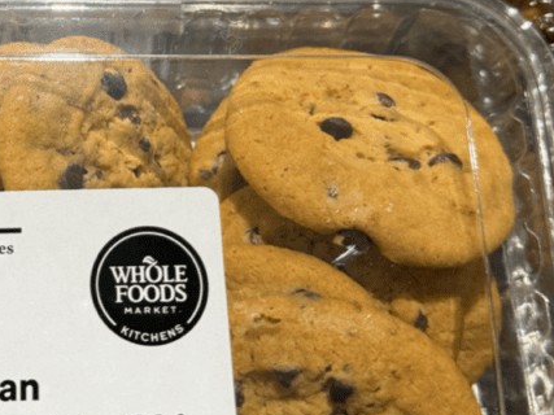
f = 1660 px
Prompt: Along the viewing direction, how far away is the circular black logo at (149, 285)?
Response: approx. 36.4cm

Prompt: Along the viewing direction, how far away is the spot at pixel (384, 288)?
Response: approx. 37.1cm

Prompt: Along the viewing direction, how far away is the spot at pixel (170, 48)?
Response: approx. 43.1cm

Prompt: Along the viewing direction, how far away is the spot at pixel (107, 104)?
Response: approx. 39.7cm

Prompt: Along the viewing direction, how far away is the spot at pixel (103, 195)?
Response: approx. 37.5cm

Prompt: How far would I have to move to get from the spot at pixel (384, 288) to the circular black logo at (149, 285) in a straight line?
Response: approx. 5.3cm

